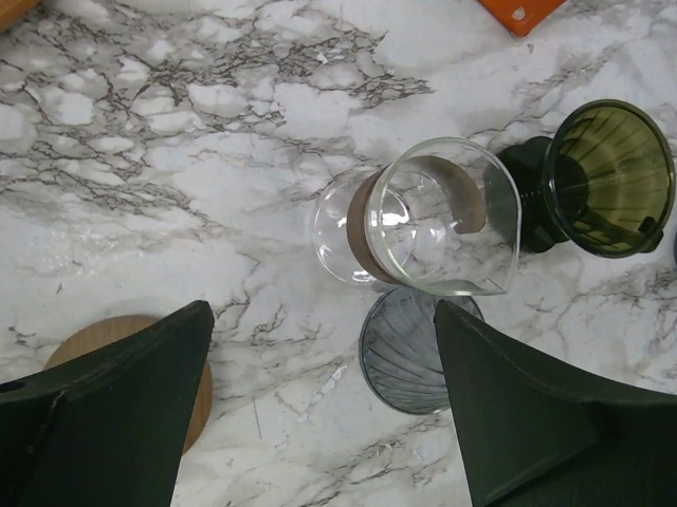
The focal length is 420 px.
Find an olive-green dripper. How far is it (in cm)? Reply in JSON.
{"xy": [596, 184], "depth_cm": 32.5}
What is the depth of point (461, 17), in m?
0.337
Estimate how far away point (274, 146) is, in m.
0.300
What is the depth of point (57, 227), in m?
0.265
